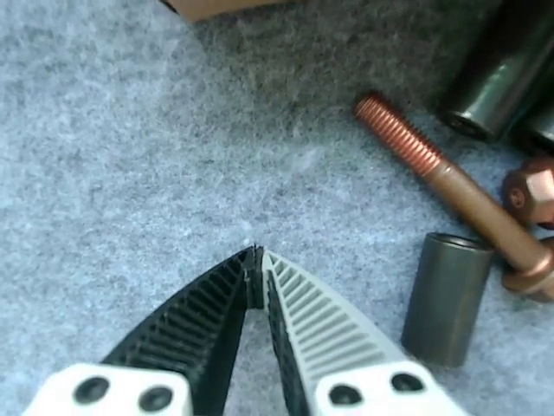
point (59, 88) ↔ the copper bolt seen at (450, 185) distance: 145 mm.
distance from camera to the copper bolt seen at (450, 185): 130 mm.
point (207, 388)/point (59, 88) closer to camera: Point (207, 388).
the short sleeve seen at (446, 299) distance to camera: 129 mm.
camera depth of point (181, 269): 148 mm.
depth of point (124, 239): 149 mm.
